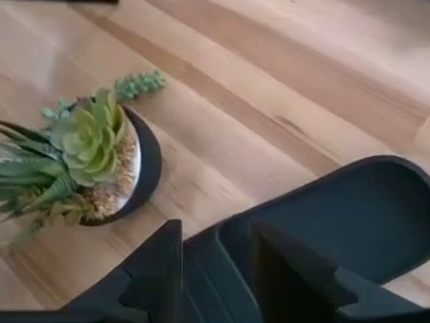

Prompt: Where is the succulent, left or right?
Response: left

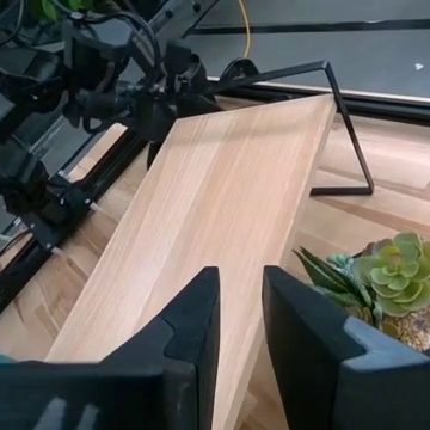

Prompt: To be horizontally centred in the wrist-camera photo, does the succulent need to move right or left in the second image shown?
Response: left

